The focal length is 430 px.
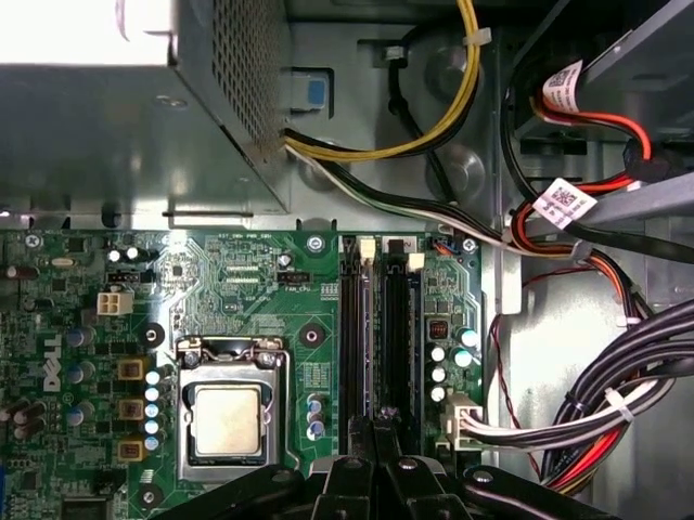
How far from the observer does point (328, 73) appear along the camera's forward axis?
8.57 inches

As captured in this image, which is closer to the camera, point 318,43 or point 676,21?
point 676,21

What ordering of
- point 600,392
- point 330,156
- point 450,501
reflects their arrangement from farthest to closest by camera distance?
point 330,156 > point 600,392 > point 450,501

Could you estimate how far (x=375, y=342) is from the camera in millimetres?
195

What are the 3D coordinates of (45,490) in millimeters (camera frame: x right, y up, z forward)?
(-140, -104, 198)

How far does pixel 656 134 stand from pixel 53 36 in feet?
0.785

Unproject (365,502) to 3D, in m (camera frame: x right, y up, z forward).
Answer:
(0.004, -0.045, 0.081)

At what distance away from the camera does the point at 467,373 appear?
0.197m

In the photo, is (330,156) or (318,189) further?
(318,189)

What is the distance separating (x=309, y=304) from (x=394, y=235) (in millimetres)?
52

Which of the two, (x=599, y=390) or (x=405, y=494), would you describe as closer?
(x=405, y=494)

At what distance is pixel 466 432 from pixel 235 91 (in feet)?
0.507

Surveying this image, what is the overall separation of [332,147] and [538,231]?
93mm

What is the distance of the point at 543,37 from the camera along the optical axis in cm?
18.2

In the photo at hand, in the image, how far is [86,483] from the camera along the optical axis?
0.649 feet

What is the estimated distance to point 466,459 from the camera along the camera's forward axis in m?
0.190

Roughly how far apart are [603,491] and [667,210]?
0.603ft

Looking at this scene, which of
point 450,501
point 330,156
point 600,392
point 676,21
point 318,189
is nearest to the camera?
point 450,501

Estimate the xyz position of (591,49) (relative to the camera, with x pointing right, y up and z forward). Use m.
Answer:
(0.083, 0.073, 0.144)

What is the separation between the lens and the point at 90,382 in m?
0.200

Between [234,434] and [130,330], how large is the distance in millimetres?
69

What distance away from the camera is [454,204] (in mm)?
210

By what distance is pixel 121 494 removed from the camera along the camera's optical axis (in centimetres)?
19.8
